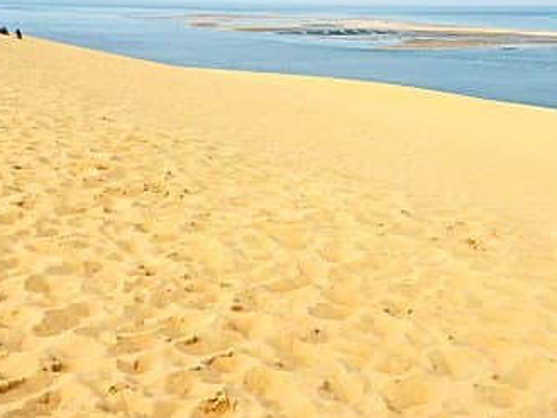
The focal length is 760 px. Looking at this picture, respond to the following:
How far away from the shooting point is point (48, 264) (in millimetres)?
5579

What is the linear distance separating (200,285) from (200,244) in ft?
2.94

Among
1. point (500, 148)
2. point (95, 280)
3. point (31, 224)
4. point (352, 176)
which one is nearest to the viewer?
point (95, 280)

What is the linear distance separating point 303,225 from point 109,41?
53.8 meters

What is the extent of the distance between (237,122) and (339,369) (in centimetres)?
1098

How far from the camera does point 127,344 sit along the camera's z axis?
4.45 meters

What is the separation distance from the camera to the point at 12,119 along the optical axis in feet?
35.8

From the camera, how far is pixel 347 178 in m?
9.60

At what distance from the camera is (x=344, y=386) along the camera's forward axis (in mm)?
4044

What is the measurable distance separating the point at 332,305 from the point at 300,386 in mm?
1211

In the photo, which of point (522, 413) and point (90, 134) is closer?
point (522, 413)

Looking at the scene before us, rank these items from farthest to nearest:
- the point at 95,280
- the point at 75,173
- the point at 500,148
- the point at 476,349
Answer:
the point at 500,148, the point at 75,173, the point at 95,280, the point at 476,349

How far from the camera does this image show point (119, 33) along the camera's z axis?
6990cm

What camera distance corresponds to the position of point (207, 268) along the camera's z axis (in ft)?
18.7

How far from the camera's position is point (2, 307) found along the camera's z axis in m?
4.85

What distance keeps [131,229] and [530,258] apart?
11.3ft

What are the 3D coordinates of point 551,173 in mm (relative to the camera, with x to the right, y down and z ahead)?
(4459, -564, 11967)

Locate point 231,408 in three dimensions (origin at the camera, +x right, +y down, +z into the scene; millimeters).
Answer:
(-207, 938, 3775)

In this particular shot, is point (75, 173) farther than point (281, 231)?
Yes

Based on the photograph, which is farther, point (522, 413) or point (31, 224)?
point (31, 224)

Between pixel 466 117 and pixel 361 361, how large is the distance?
16.8 meters

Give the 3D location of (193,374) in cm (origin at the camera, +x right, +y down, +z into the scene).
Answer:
(-41, 84, 409)

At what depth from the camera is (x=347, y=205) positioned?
7852 millimetres
